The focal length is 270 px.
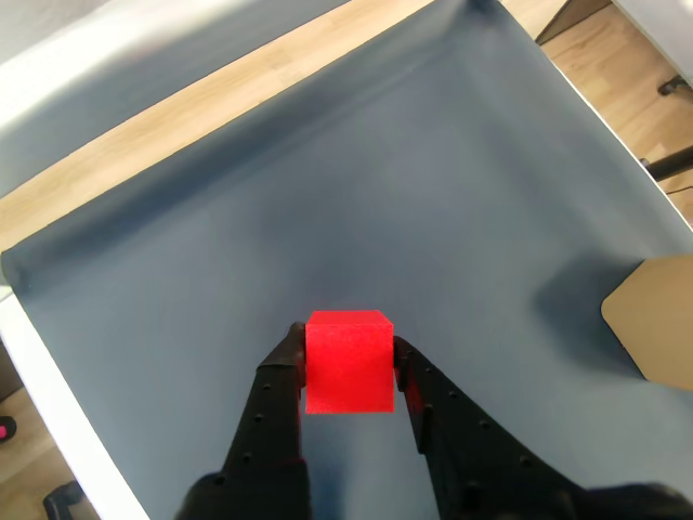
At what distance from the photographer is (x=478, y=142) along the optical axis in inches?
10.23

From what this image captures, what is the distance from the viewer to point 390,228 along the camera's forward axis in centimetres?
24.4

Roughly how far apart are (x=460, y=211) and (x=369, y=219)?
0.285 feet

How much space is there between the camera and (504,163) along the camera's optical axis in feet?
0.851

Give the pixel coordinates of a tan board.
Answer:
[654,320]

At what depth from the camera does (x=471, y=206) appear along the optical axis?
0.252m

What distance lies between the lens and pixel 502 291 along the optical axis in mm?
243

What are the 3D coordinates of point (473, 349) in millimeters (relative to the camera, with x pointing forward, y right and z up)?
(235, 119, -79)

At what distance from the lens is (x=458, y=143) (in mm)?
258

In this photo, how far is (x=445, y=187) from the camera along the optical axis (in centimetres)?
25.2

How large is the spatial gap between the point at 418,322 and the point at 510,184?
0.528 feet

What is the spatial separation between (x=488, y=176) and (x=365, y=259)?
0.146m

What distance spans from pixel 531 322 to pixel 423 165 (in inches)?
6.85

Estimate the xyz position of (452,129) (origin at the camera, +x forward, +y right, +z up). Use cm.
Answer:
(26.0, 11.1, 12.7)

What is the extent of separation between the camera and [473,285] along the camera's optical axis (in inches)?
9.54

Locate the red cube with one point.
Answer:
(349, 360)
